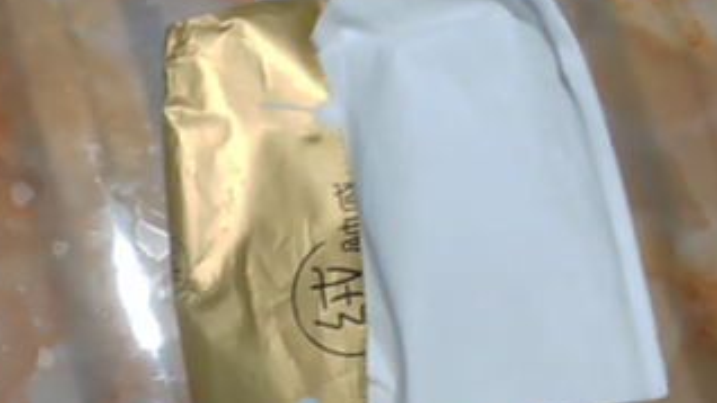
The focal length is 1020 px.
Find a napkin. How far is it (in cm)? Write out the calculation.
Location: (508, 298)
Edge pixels: (360, 195), (612, 146)
Size in the image = sqrt((612 - 360)^2 + (195 - 146)^2) = 257 px
Physical size: about 6.0 cm
Distance = focal length * physical size / size in the image = 1020 * 6.0 / 257 = 23.8 cm
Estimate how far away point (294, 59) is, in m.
0.265
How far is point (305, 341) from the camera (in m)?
0.258
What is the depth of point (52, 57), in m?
0.319
